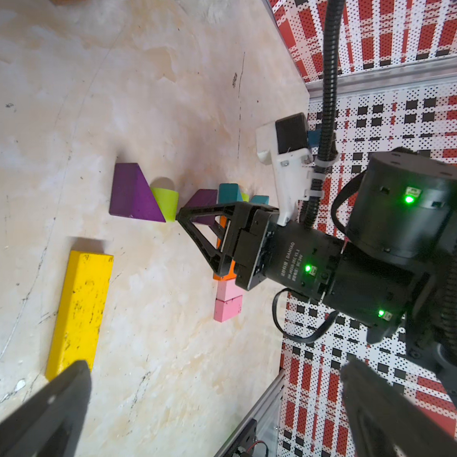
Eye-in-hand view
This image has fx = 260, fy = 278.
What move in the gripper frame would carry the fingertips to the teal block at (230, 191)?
Using the gripper's own axes, the move from the fingertips to the teal block at (230, 191) is 2.1 centimeters to the right, 2.8 centimeters down and 27.1 centimeters forward.

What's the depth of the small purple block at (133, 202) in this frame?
The distance between the camera and the small purple block at (133, 202) comes out to 20.9 centimeters.

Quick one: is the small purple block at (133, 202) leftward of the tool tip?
yep

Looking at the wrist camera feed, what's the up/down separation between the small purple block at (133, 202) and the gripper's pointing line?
Viewed through the wrist-mounted camera, the small purple block at (133, 202) is displaced vertically from the gripper's boresight by 1.1 centimeters up.

